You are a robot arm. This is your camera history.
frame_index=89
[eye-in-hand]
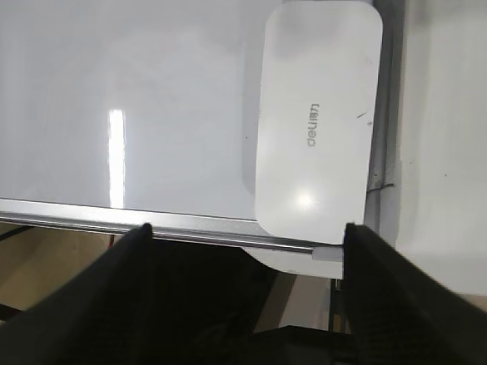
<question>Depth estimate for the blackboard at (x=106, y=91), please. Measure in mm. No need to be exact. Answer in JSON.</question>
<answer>{"value_mm": 290}</answer>
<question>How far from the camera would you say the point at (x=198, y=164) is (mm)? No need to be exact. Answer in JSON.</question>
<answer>{"value_mm": 280}</answer>
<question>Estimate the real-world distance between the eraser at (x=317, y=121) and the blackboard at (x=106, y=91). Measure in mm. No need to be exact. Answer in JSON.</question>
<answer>{"value_mm": 158}</answer>
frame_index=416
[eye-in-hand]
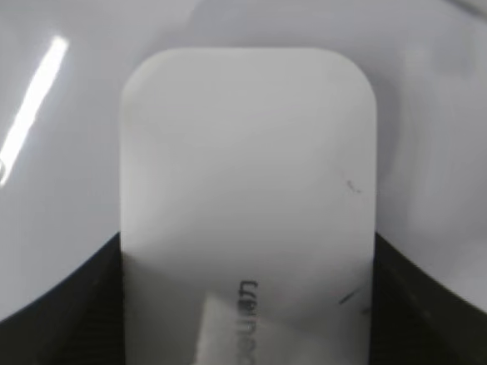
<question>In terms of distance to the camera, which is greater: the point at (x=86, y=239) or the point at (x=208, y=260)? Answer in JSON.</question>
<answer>{"value": "point at (x=86, y=239)"}</answer>
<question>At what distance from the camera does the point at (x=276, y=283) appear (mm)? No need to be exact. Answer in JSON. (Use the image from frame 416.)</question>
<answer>{"value_mm": 100}</answer>
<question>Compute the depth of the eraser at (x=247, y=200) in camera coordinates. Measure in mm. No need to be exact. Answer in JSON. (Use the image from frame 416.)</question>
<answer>{"value_mm": 98}</answer>
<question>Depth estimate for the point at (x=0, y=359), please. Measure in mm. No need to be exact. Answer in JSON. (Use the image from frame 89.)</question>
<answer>{"value_mm": 65}</answer>
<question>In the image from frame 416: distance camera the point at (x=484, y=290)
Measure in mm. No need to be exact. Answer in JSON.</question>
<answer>{"value_mm": 123}</answer>
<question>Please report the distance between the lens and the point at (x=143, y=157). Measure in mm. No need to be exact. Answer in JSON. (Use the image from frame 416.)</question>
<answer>{"value_mm": 98}</answer>
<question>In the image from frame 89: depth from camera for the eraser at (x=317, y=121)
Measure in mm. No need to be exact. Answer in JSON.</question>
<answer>{"value_mm": 218}</answer>
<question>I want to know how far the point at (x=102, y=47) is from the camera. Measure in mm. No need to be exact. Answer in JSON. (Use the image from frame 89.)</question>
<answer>{"value_mm": 286}</answer>
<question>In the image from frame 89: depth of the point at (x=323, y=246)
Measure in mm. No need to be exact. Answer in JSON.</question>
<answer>{"value_mm": 256}</answer>
